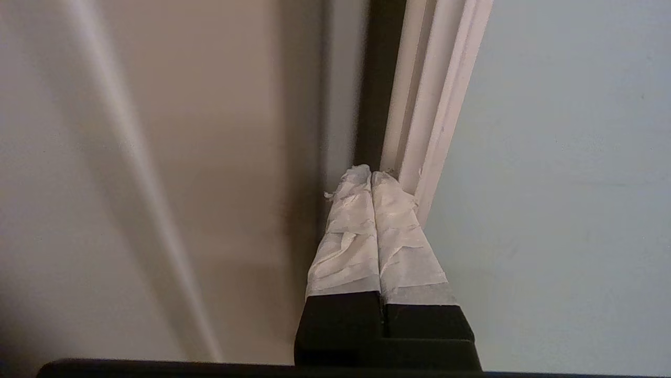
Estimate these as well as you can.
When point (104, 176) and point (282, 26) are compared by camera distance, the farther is point (104, 176).
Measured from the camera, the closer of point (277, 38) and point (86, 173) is point (277, 38).
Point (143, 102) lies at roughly 15.2 centimeters from the camera.
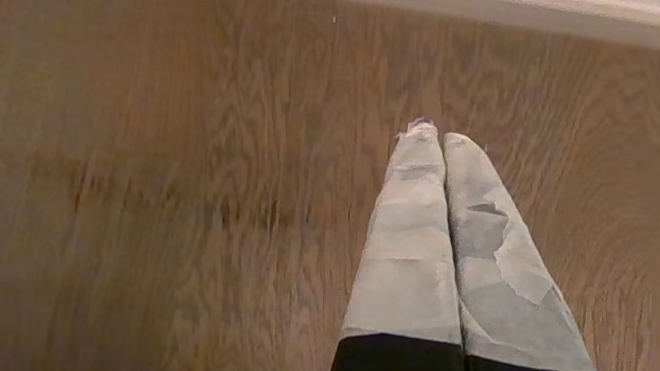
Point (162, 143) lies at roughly 68.2 centimeters from the camera.
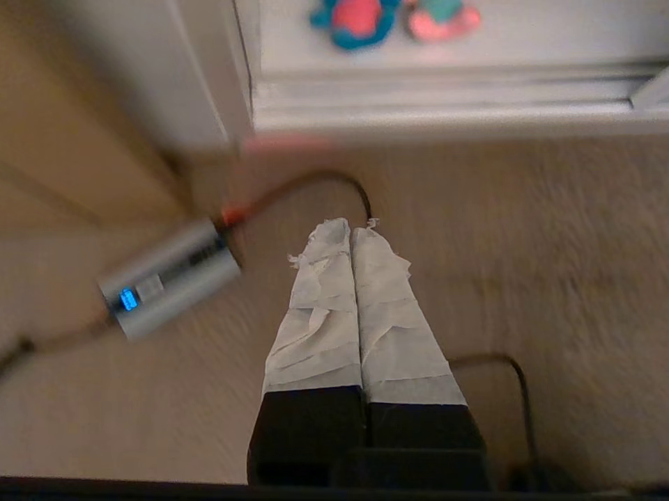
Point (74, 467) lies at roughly 73.1 centimeters from the camera.
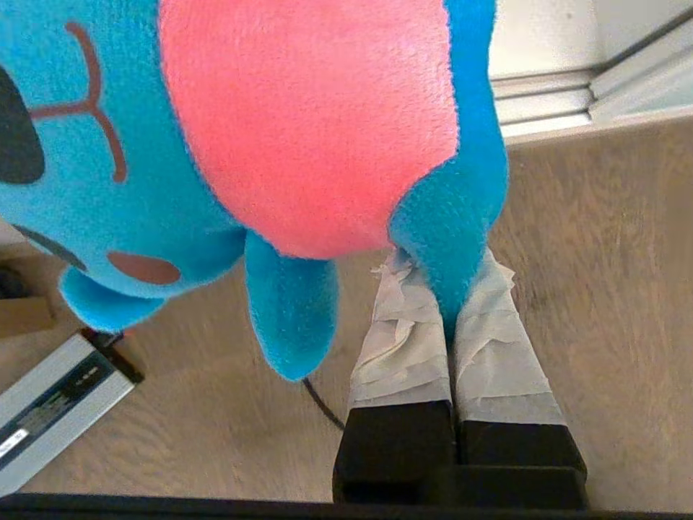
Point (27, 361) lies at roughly 68.1 centimeters from the camera.
